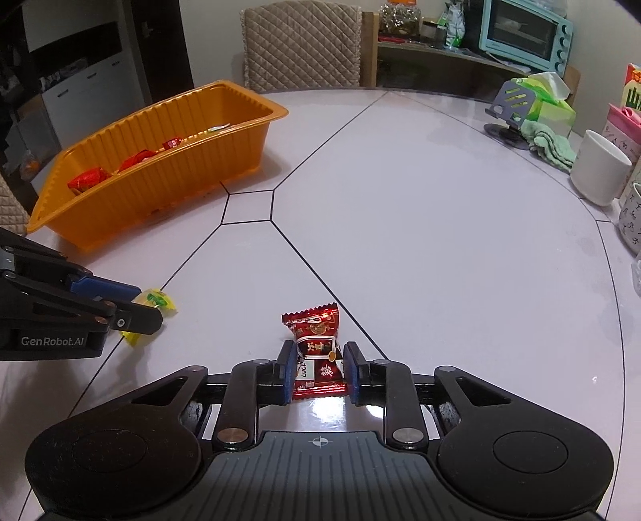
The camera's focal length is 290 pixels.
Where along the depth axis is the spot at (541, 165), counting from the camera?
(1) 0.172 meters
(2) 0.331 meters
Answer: 2
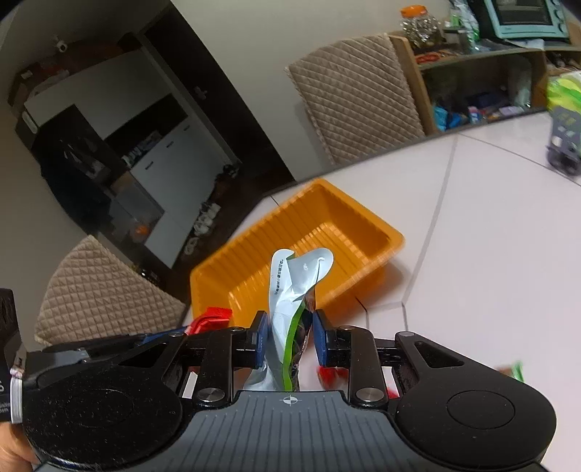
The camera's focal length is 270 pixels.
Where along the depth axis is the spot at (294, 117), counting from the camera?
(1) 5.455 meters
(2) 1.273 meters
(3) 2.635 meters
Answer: 2
